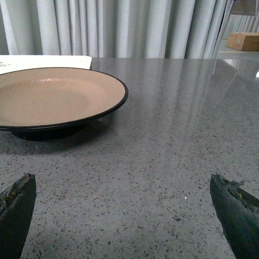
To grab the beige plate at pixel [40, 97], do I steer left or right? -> For the beige plate at pixel [40, 97], it's left.
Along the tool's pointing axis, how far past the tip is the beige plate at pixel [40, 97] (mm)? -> It's 247 millimetres.
